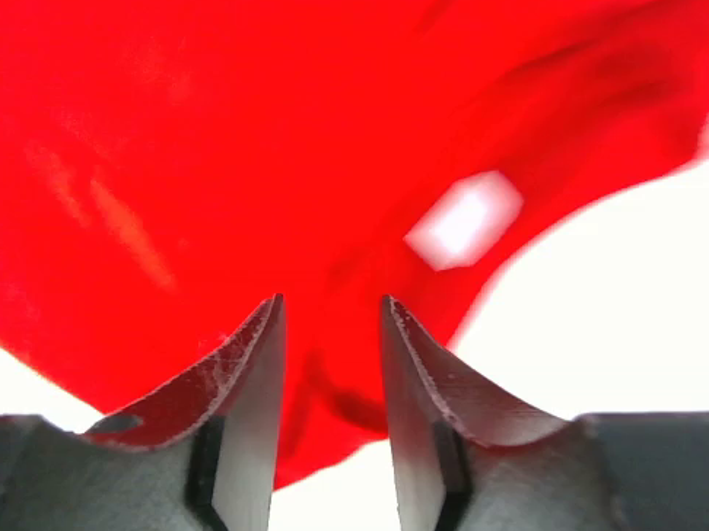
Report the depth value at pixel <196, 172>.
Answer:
~6.3 in
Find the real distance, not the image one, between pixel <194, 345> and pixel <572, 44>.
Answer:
~5.6 in
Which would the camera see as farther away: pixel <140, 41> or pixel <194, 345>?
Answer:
Pixel <194, 345>
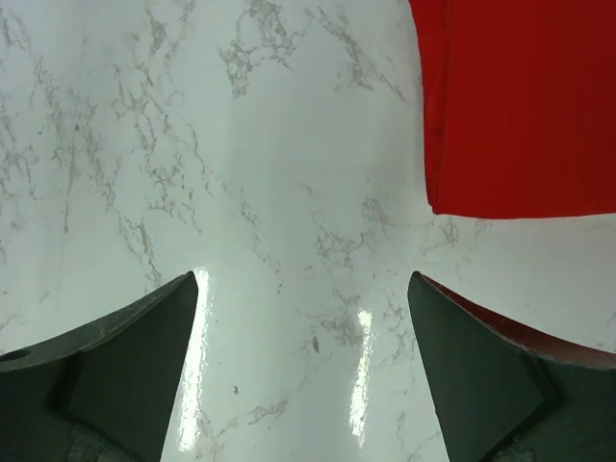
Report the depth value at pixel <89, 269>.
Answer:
~13.3 in
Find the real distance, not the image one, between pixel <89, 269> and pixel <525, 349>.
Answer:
~14.0 in
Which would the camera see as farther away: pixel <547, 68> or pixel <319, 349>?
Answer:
Pixel <319, 349>
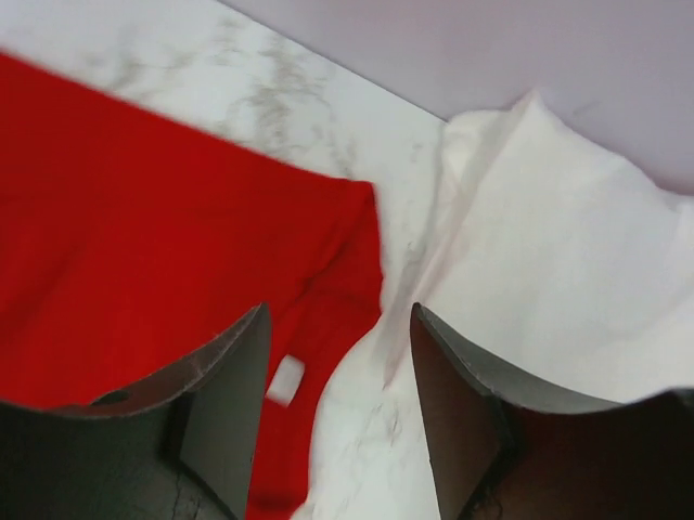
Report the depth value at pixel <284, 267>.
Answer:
~11.6 in
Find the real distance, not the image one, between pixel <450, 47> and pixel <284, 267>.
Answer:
~7.3 in
